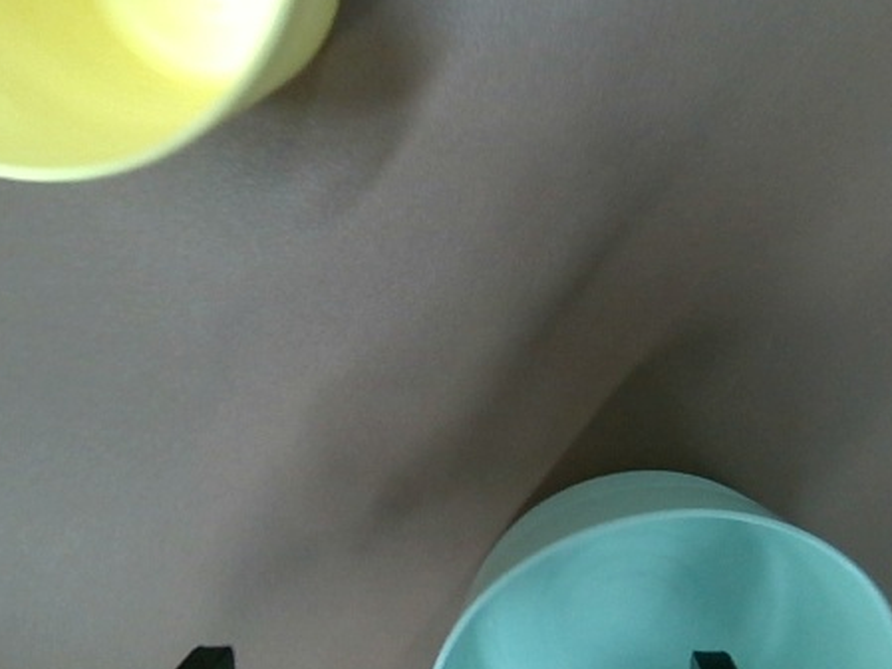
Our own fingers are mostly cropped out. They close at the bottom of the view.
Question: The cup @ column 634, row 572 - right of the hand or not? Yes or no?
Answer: yes

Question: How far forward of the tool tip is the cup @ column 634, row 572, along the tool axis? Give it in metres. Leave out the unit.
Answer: 0.052

